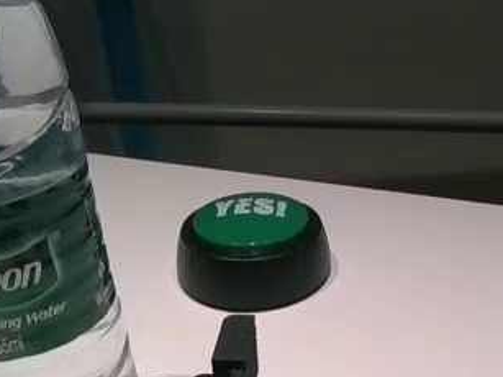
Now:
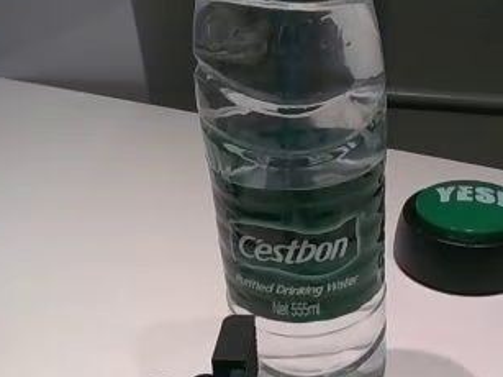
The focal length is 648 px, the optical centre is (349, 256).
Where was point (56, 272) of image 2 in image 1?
out of view
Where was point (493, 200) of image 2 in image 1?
[272, 211]
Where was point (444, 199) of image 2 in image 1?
[222, 213]
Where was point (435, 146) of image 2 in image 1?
[273, 162]
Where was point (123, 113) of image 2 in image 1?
out of view
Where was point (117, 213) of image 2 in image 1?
out of view
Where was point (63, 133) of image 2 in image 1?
out of view
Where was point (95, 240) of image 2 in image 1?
out of view
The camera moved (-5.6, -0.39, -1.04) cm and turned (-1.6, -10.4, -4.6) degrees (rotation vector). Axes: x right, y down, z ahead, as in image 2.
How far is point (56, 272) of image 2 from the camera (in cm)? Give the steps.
Same point in image 1: out of view, so can't triangulate
Depth ≈ 39.4 cm
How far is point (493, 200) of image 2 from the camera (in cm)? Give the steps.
Same point in image 1: (272, 211)
Lens distortion: small
Corrected for the turn = (272, 211) rotated by (1.6, 10.4, 4.6) degrees = (394, 192)
Shift in x = 394 − 493 = -99 px
Pixels from centre = 394 − 349 = 45 px
Depth = (focal length × move right − pixels from centre × move ahead) / shift = (648 × (-5.6) − 45 × (-1.04)) / (-99) = (-3628.8 − (-46.8)) / (-99) = -3582 / (-99) = 36.2 cm
